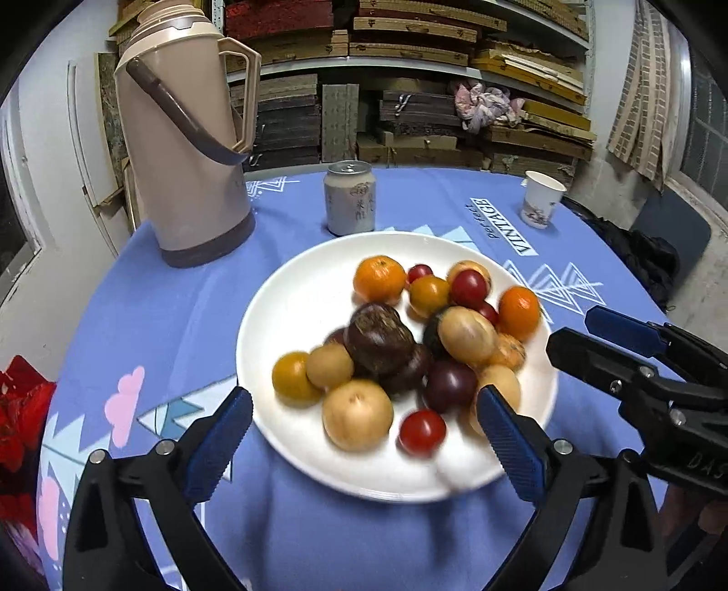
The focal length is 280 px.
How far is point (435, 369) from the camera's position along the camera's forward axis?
0.17 metres

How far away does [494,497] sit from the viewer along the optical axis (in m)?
0.15

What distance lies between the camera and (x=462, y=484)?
127 millimetres

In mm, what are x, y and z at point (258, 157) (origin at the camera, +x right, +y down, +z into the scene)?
(-499, -716, 1104)

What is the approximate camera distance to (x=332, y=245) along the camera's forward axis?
28.2 centimetres

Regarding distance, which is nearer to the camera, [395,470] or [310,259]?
[395,470]

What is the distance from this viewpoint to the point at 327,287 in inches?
10.72

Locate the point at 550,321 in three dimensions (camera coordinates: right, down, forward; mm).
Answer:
(203, 13, 257)

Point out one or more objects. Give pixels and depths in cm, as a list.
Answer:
- dark brown fruit [378,339]: 17.0 cm
- drink can [349,198]: 31.2 cm
- paper cup [542,198]: 35.6 cm
- white plate [282,291]: 24.7 cm
- red tomato [469,289]: 21.0 cm
- tall beige thermos [191,150]: 22.7 cm

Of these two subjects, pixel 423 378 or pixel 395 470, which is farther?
pixel 423 378

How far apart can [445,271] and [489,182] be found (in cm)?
37.5

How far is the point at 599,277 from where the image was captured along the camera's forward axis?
1.022 feet

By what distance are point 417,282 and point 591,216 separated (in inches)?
62.78

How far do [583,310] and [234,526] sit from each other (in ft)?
1.34

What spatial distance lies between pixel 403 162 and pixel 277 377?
125.4cm

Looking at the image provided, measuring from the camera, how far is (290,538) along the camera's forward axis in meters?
0.13

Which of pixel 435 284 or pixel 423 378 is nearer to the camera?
pixel 423 378

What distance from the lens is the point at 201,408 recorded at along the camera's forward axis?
0.19 metres
